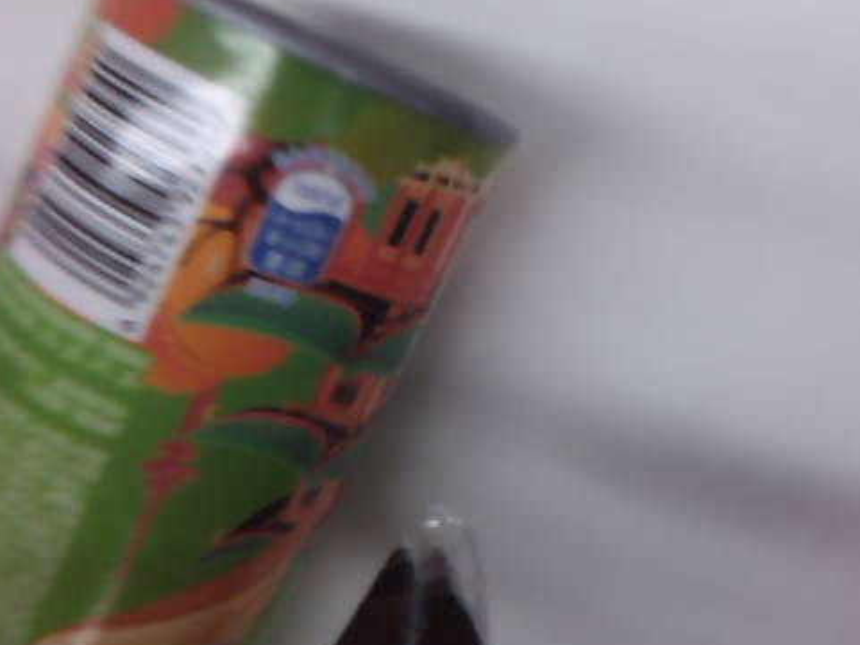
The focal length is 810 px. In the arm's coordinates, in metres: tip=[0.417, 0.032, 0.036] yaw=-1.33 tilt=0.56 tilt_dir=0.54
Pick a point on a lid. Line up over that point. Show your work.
Lid: at (315, 50)
Going straight down, the gripper lands at: (510, 425)
Error right in the picture ≈ -0.014 m
Error up in the picture ≈ 0.062 m
Picture right, in the arm's axes = (cos(yaw), sin(yaw)) = (cos(-1.33), sin(-1.33)) = (0.238, -0.971)
Picture up, in the arm's axes = (-sin(yaw), cos(yaw)) = (0.971, 0.238)
Move = error right × picture right + error up × picture up = -0.014 × (0.238, -0.971) + 0.062 × (0.971, 0.238) = (0.057, 0.028) m
Goal = tip + move = (0.417, 0.032) + (0.057, 0.028) = (0.474, 0.060) m
Distance to move = √(0.057² + 0.028²) = 0.064 m
Lined up to begin with (within 0.02 m)? 0.064 ≥ 0.02, so no
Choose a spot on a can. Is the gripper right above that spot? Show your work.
Can: at (247, 199)
Going straight down, the gripper lands at: (510, 425)
Error right in the picture ≈ -0.023 m
Error up in the picture ≈ 0.044 m
Picture right, in the arm's axes = (cos(yaw), sin(yaw)) = (cos(-1.33), sin(-1.33)) = (0.238, -0.971)
Picture up, in the arm's axes = (-sin(yaw), cos(yaw)) = (0.971, 0.238)
Move = error right × picture right + error up × picture up = -0.023 × (0.238, -0.971) + 0.044 × (0.971, 0.238) = (0.037, 0.033) m
Goal = tip + move = (0.417, 0.032) + (0.037, 0.033) = (0.454, 0.065) m
Distance to move = √(0.037² + 0.033²) = 0.050 m
Lined up (within 0.02 m)? 0.050 ≥ 0.02, so no
